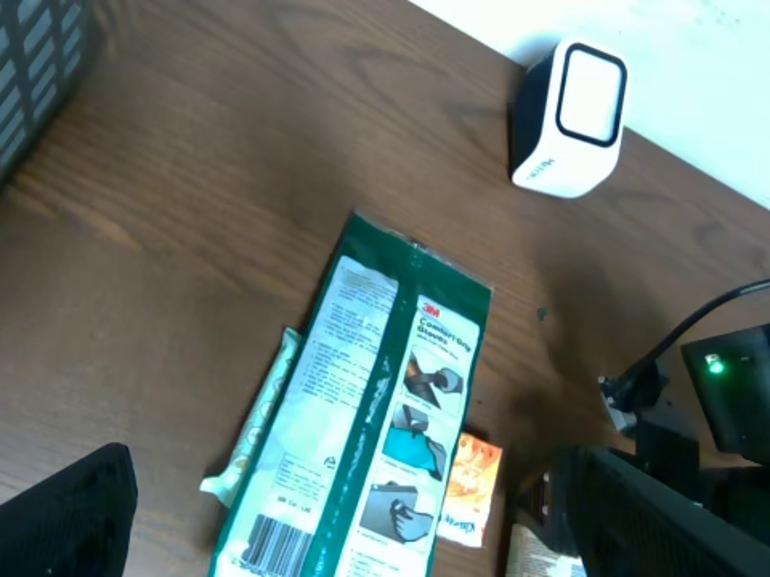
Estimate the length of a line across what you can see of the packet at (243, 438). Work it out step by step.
Actual size ≈ 12.4 cm
Endpoints: (215, 496), (296, 334)
Size in pixels = √((296 − 215)² + (496 − 334)²) = 181 px
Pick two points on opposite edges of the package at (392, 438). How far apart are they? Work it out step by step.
Actual size ≈ 13.0 cm
Endpoints: (282, 394), (452, 463)
Size in pixels = √((452 − 282)² + (463 − 394)²) = 183 px
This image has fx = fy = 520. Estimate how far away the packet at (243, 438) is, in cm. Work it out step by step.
Depth = focal length × actual size / size in pixels = 520 × 12.4 / 181 = 35.6 cm
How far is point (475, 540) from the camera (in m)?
0.38
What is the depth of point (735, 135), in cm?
57.1
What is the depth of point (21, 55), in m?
0.26
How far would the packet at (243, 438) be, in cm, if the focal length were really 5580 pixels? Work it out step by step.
Depth = focal length × actual size / size in pixels = 5580 × 12.4 / 181 = 382.3 cm
